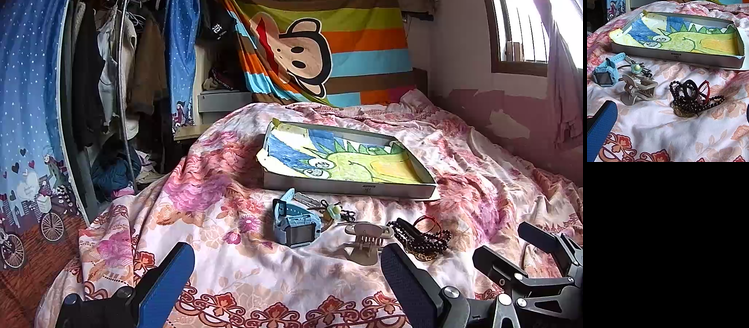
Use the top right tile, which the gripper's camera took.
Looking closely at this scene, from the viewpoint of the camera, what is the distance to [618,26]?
0.573m

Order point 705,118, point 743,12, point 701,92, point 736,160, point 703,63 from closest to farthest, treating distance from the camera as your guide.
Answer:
point 736,160 → point 705,118 → point 701,92 → point 703,63 → point 743,12

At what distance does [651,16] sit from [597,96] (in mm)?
402

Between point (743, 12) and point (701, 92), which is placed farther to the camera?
point (743, 12)

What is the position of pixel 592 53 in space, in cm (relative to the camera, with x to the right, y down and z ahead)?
(-20.1, -6.5, 36.8)

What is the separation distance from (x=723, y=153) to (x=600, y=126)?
5.63 inches

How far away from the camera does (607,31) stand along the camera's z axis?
1.792ft

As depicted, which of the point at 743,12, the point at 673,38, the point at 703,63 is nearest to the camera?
the point at 703,63

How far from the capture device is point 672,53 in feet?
1.151

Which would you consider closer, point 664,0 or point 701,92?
point 701,92

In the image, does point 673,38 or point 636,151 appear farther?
point 673,38

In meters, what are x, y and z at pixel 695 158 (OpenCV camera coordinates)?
(0.029, 0.088, 0.155)

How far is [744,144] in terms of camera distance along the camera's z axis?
16.7 cm

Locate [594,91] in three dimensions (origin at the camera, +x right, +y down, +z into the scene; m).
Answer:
(-0.143, 0.024, 0.275)

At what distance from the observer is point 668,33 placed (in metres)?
0.476

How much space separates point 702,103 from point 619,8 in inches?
51.42

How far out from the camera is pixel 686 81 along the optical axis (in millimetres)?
304

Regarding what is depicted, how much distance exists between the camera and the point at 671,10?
0.655 meters

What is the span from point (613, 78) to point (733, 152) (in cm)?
24.4

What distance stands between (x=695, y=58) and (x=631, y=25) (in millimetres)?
273

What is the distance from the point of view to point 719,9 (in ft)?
3.806

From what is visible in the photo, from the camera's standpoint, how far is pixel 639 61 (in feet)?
1.217

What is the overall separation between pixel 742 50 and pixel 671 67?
0.187 m
